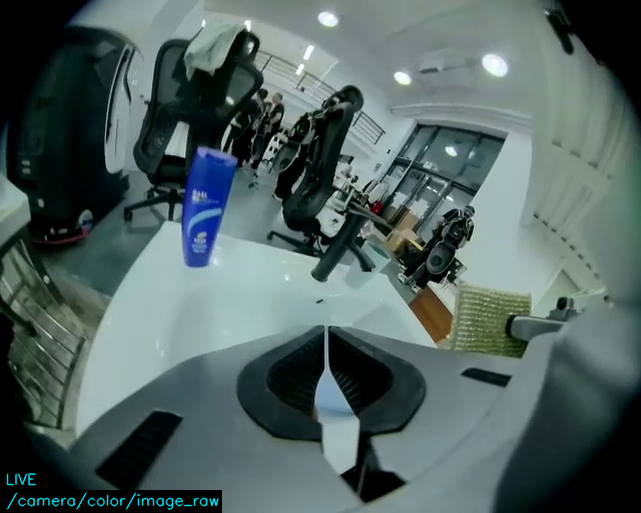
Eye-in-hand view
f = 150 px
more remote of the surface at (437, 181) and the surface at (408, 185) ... the surface at (408, 185)
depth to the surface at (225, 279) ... 0.23 m
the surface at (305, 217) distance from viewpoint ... 0.76 m
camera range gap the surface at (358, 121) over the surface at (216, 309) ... 3.91 m
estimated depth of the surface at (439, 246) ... 2.05 m
